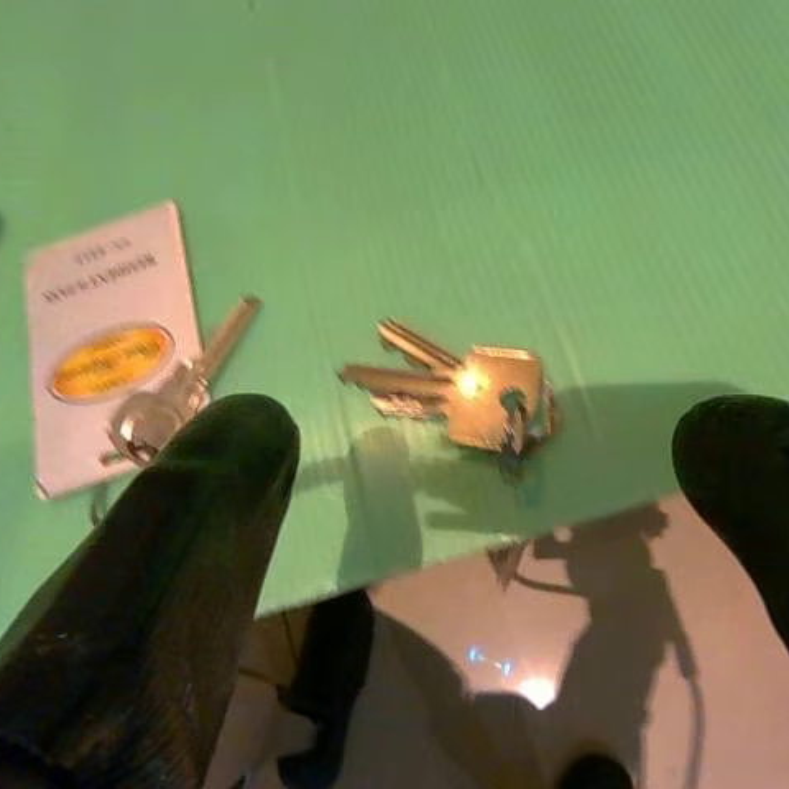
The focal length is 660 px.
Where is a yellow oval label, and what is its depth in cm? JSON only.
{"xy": [109, 347], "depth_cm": 19.3}
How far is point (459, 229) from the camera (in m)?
0.189
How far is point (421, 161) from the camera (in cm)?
19.8
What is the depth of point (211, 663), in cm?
6.7
